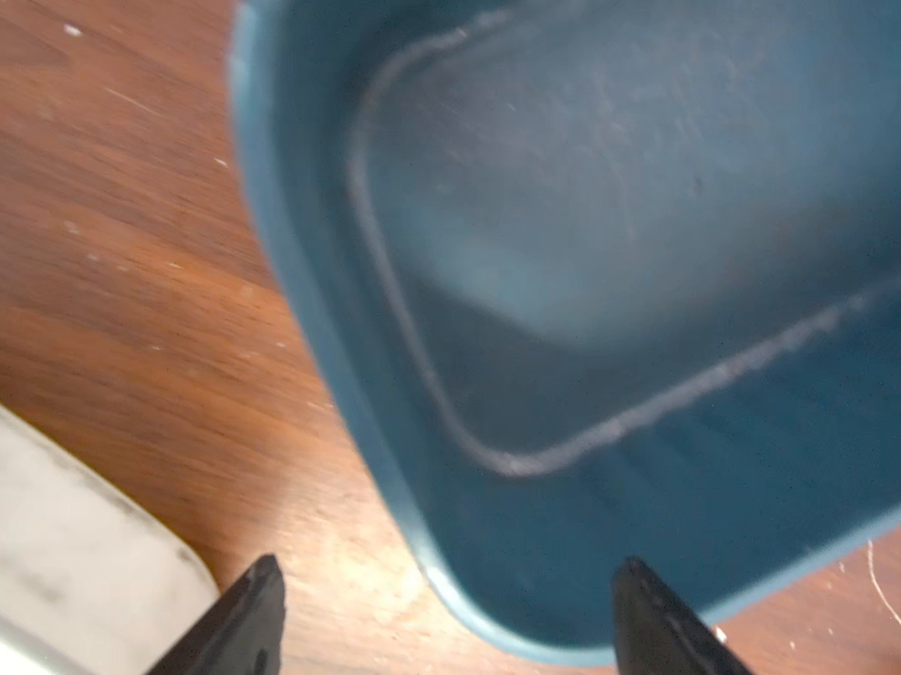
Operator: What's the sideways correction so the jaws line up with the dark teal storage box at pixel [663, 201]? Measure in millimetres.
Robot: 76 millimetres right.
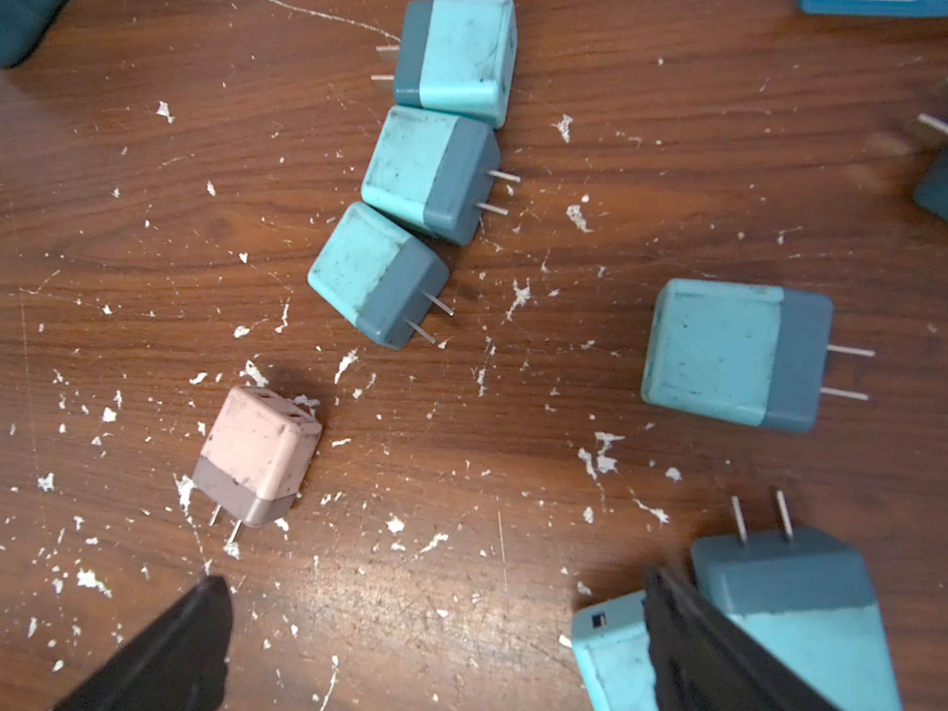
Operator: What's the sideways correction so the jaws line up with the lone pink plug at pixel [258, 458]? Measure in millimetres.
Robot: 70 millimetres left.
